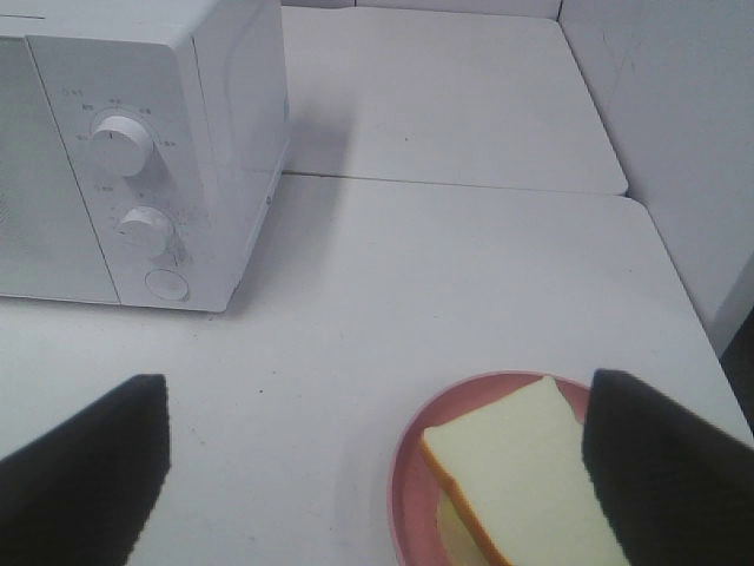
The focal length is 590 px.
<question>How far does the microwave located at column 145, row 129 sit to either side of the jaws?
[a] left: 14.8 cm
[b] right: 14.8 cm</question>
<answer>[a] left: 14.8 cm</answer>
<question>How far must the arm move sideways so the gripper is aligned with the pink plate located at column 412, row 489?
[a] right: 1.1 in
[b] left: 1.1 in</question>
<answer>[a] right: 1.1 in</answer>
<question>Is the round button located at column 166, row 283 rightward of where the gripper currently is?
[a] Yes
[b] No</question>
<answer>[b] No</answer>
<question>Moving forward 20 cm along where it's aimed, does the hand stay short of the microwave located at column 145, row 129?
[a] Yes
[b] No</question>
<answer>[a] Yes</answer>
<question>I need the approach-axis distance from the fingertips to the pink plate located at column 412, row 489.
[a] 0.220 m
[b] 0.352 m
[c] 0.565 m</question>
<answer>[a] 0.220 m</answer>
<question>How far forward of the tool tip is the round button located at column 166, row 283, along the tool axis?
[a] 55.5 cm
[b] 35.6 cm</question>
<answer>[b] 35.6 cm</answer>
